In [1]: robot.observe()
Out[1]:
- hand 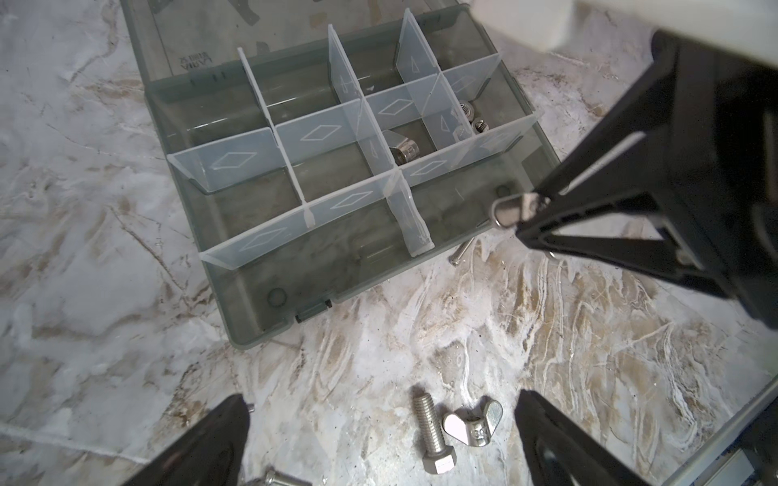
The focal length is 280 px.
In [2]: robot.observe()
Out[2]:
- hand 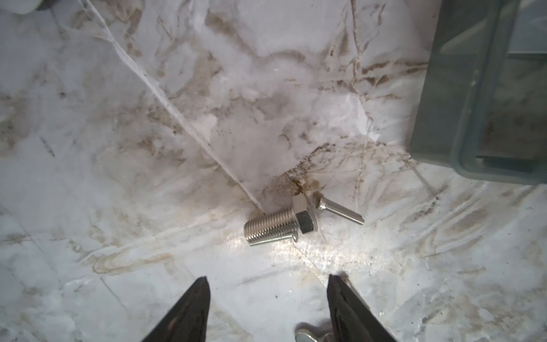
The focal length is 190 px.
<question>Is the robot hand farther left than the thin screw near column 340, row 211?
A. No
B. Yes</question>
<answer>B</answer>
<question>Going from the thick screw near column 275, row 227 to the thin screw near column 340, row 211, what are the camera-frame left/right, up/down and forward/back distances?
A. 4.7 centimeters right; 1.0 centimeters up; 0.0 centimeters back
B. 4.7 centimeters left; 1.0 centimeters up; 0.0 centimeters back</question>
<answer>A</answer>
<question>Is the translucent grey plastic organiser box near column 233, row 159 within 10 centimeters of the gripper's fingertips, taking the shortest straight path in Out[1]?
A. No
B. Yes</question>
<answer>A</answer>
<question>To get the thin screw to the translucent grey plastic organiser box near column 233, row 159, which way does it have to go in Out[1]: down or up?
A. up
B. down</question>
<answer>A</answer>
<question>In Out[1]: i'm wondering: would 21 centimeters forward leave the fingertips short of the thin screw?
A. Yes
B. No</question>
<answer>B</answer>
